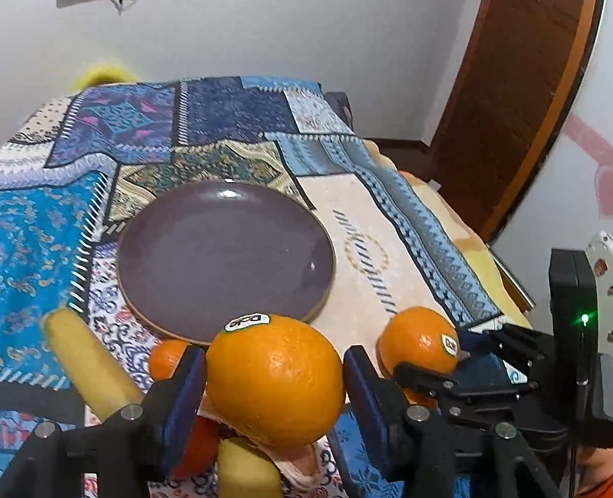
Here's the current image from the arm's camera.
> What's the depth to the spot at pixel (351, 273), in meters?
Looks like 0.30 meters.
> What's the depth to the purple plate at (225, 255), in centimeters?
Roughly 28 centimeters.
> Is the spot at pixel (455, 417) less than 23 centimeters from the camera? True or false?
true
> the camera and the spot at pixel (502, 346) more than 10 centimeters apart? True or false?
true
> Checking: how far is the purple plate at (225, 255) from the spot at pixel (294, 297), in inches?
approx 3 inches
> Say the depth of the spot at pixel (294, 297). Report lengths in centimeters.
It's 25 centimeters away.
